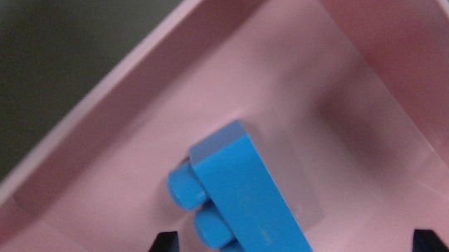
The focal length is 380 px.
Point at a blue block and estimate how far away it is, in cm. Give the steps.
Pixel: (247, 210)
Opposite edges: (198, 232), (276, 186)
Span in the image = sqrt((276 - 198)^2 + (232 - 186)^2) = 91 px
Actual span ≈ 5.8 cm
Depth = focal length * actual span / span in the image = 380 * 5.8 / 91 = 24.2 cm
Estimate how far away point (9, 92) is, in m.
0.223
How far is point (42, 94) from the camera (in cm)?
22.8
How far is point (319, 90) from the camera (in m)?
0.271
